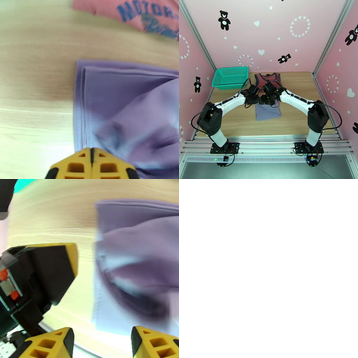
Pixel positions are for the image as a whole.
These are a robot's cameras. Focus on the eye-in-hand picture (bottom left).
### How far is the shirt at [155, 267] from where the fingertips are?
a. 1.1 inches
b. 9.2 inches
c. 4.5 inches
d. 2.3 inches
c

